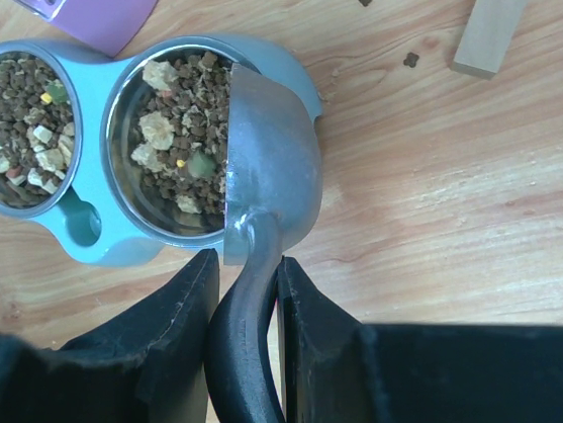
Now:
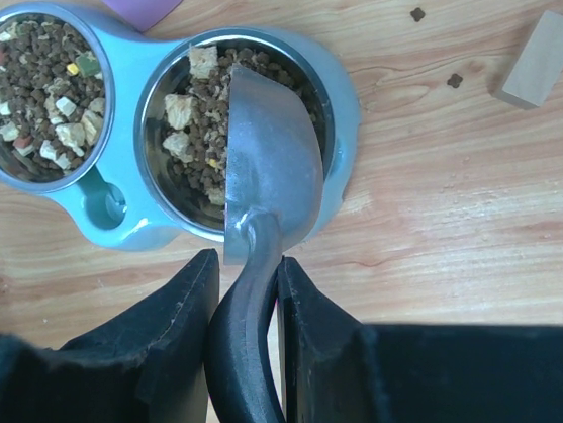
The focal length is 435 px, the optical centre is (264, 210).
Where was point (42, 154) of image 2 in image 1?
[30, 181]
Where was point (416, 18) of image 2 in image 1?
[365, 3]
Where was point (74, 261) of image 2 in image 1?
[74, 282]
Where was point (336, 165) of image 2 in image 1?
hidden
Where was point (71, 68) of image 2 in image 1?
[44, 97]
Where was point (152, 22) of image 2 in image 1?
[120, 47]
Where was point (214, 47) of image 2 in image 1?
[166, 59]
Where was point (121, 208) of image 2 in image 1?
[100, 225]
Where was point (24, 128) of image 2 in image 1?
[13, 158]
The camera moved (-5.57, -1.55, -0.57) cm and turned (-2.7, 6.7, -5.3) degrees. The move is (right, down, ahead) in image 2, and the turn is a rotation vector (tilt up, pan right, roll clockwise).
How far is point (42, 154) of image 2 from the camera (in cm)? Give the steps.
In image 1: (30, 181)
Lens distortion: small
Without the rotation = (30, 181) rotated by (2.7, -6.7, 5.3) degrees = (-37, 132)
Parallax in x = -37 - 42 = -79 px
Pixels from centre = -37 - 264 = -301 px
Depth = (focal length * move right - pixels from centre * move ahead) / parallax = (435 * (-5.57) - (-301) * (-0.57)) / (-79) = (-2422.95 - 171.57) / (-79) = -2594.52 / (-79) = 32.8 cm
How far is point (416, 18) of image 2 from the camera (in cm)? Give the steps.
In image 1: (365, 3)
Lens distortion: small
Without the rotation = (365, 3) rotated by (2.7, -6.7, 5.3) degrees = (334, -10)
Parallax in x = 334 - 416 = -82 px
Pixels from centre = 334 - 264 = 70 px
Depth = (focal length * move right - pixels from centre * move ahead) / parallax = (435 * (-5.57) - 70 * (-0.57)) / (-82) = (-2422.95 - (-39.9)) / (-82) = -2383.05 / (-82) = 29.1 cm
